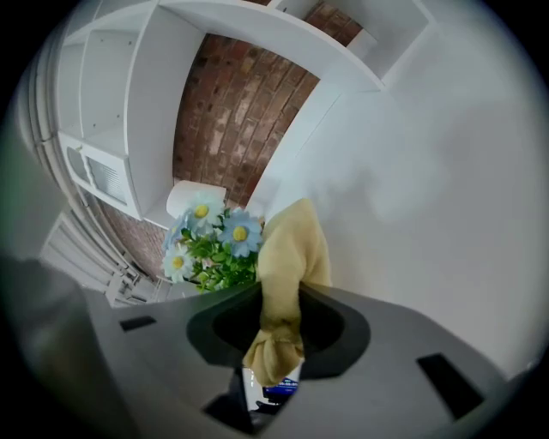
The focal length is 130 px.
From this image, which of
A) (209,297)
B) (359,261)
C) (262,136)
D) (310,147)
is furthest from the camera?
(262,136)

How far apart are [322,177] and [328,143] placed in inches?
4.05

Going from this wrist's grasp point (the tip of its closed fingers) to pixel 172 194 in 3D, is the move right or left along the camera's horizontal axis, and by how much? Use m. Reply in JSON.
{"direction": "left", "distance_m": 0.351}

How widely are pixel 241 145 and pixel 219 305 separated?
606 millimetres

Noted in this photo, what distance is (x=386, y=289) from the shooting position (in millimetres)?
94

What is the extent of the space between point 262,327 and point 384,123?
309 mm

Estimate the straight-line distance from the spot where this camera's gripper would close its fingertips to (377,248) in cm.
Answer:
11.6

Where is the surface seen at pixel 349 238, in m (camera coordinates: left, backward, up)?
(-0.092, -0.157, -0.026)

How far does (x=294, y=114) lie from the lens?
42.6 centimetres

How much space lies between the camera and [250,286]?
0.093 m

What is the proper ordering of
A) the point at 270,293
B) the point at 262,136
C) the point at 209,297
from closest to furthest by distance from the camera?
the point at 209,297
the point at 270,293
the point at 262,136

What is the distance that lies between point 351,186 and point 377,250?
0.107m

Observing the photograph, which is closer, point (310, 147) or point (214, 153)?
point (310, 147)

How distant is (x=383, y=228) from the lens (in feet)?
0.391

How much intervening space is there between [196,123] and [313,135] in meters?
0.495

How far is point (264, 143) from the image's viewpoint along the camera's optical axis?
51.4 centimetres

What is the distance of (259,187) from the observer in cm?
57.9

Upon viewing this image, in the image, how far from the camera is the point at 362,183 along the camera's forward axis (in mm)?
165

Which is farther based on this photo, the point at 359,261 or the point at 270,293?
the point at 359,261

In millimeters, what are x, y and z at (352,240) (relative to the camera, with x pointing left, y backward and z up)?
(-93, -152, -28)

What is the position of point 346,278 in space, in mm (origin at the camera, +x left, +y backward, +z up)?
(-82, -138, -72)

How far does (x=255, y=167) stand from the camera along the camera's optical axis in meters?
0.594

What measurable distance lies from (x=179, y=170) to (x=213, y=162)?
0.222 metres

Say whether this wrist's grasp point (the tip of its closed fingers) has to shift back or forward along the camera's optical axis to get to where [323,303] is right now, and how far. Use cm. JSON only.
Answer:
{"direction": "back", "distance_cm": 3.7}

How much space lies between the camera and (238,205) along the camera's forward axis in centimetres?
76.6

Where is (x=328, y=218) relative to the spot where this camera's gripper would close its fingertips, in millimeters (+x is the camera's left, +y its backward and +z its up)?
(-88, -101, 54)

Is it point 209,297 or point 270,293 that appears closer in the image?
point 209,297
